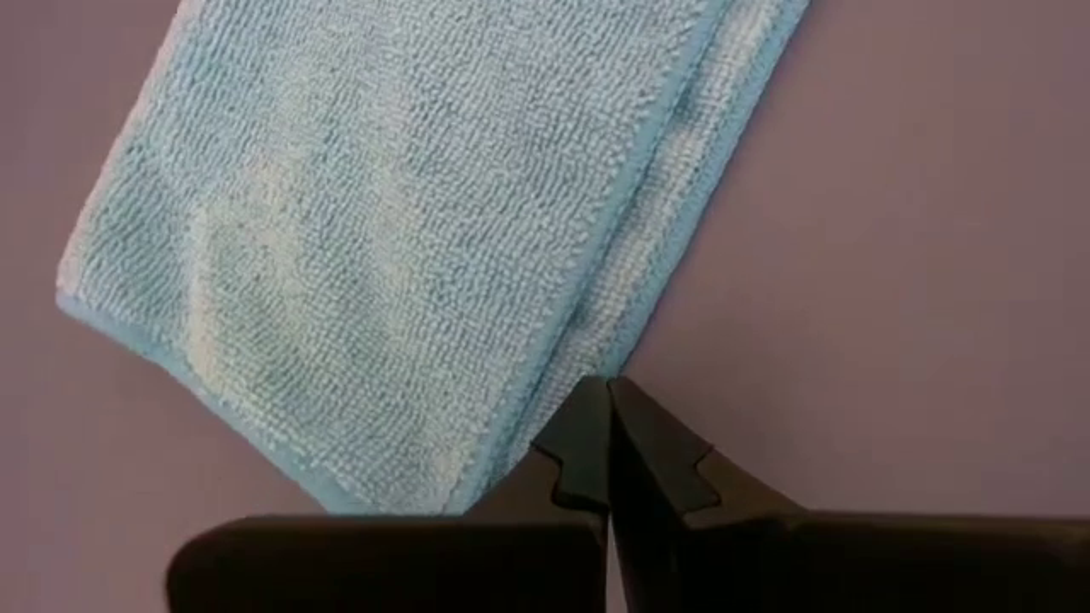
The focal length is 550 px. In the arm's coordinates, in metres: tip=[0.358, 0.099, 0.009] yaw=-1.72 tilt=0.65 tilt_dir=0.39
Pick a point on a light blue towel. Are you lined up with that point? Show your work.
Light blue towel: at (387, 222)
Going straight down, the gripper lands at: (616, 404)
Error right in the image: about -0.049 m
Error up in the image: about 0.041 m
Image right, in the arm's axes = (cos(yaw), sin(yaw)) = (cos(-1.72), sin(-1.72)) = (-0.149, -0.989)
Image up, in the arm's axes = (-sin(yaw), cos(yaw)) = (0.989, -0.149)
Move = error right * image right + error up * image up = -0.049 * (-0.149, -0.989) + 0.041 * (0.989, -0.149) = (0.048, 0.042) m
New position = tip + move = (0.358, 0.099) + (0.048, 0.042) = (0.406, 0.141) m
Distance to move = sqrt(0.048^2 + 0.042^2) = 0.064 m
Lined up (within 0.02 m)? 0.064 >= 0.02, so no
